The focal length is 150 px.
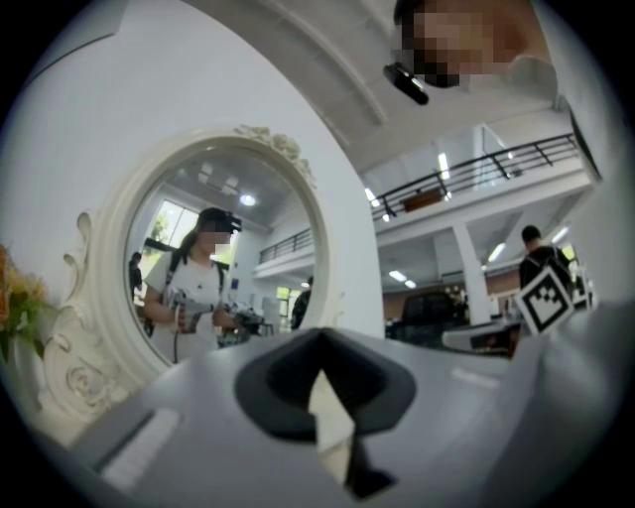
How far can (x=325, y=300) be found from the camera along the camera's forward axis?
39.4 centimetres

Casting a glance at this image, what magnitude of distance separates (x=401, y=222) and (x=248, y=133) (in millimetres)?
2843

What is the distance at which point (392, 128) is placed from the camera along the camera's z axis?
3280 mm

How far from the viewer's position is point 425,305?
828mm

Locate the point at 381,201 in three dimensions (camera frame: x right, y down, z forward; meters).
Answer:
(1.530, -1.267, 3.379)

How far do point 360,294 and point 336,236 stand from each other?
26.2 cm

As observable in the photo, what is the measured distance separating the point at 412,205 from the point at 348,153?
2.833 meters

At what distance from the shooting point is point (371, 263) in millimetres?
799

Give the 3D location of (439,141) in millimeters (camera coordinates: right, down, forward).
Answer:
(3487, -3267, 3001)

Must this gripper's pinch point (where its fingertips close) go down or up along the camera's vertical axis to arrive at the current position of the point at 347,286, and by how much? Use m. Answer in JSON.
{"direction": "down", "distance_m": 0.063}

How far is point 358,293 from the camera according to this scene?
0.585 meters

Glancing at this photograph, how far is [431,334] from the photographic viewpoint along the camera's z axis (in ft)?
2.326

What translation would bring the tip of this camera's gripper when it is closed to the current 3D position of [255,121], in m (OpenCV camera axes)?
(-0.194, -0.444, 0.225)

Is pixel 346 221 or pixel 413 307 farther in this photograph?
pixel 413 307

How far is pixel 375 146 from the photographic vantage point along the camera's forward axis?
363.2cm

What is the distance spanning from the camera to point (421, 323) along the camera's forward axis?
783 mm

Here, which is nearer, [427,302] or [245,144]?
[245,144]

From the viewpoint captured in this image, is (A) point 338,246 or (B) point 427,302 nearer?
(A) point 338,246

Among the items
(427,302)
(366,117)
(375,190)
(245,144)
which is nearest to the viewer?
(245,144)

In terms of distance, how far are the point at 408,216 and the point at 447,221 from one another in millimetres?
705

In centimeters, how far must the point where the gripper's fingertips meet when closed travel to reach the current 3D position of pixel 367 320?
59.0

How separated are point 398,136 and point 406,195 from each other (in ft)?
6.214

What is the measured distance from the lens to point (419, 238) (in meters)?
2.450

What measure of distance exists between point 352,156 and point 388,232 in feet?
9.660

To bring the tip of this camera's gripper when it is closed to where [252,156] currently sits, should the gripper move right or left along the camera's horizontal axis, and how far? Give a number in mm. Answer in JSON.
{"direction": "left", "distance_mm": 199}

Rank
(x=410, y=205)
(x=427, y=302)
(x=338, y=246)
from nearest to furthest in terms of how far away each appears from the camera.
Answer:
(x=338, y=246)
(x=427, y=302)
(x=410, y=205)

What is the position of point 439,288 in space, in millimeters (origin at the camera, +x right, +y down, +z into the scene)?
(4367, 1255, 4499)
